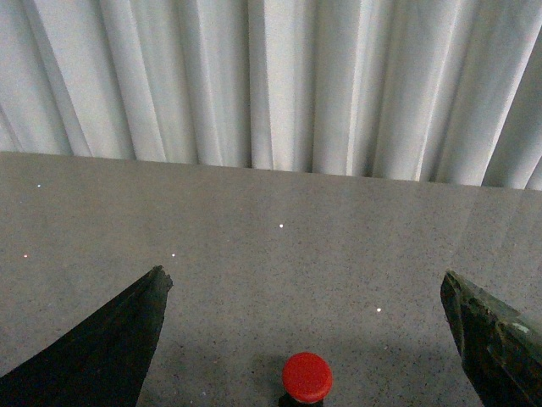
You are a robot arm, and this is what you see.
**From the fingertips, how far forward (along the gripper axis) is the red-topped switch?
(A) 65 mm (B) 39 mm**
(A) 65 mm

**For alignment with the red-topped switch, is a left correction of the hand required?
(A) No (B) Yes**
(A) No

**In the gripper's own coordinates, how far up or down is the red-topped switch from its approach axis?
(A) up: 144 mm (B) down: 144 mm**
(B) down: 144 mm

